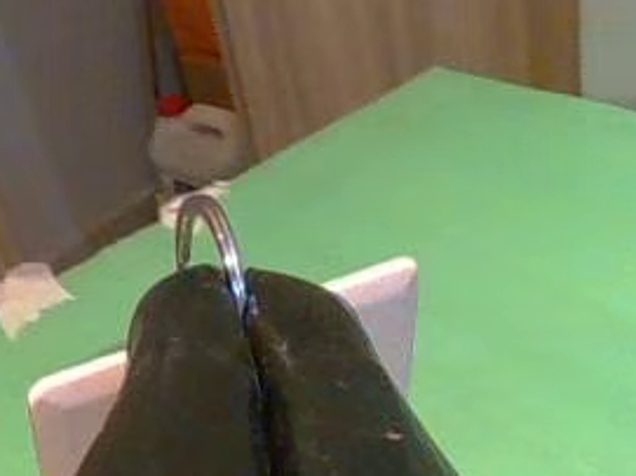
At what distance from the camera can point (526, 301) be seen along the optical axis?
482mm

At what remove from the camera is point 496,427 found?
0.42 metres

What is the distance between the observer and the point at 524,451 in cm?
40.6

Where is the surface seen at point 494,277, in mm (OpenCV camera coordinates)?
(87, 21, 502)

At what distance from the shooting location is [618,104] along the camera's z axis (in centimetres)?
62.5

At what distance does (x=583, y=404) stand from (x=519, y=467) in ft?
0.14

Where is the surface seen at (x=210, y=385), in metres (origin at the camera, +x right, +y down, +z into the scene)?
(-0.008, 0.011, 0.072)

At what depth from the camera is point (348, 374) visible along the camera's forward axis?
0.08m

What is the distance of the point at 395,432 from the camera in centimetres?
7.0

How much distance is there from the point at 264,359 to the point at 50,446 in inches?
1.55

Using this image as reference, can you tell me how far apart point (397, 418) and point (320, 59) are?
0.91 m

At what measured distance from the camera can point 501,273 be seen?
19.80 inches

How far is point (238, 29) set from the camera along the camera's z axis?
101.8 centimetres

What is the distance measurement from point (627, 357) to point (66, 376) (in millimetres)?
375

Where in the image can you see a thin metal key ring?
[207,233]
